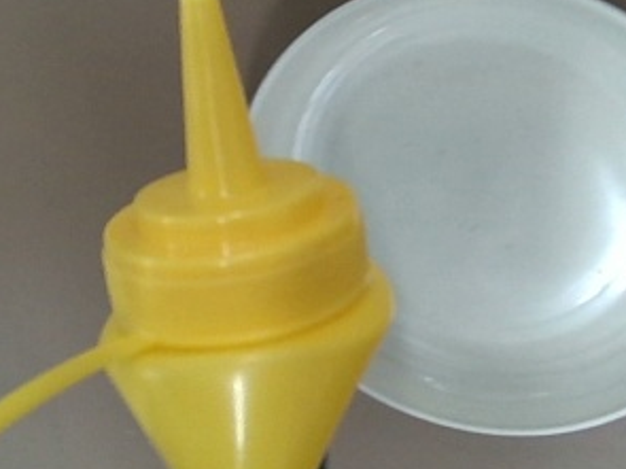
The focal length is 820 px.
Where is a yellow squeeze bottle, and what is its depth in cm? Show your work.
Pixel: (253, 300)
Edge pixels: (113, 307), (356, 382)
Size in the image = sqrt((356 - 113)^2 + (382 - 307)^2) = 254 px
Real size ≈ 3.6 cm
Distance from the camera = focal length * real size / size in the image = 820 * 3.6 / 254 = 11.6 cm
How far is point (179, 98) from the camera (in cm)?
35.4
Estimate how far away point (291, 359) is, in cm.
11.0
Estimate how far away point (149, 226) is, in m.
0.112
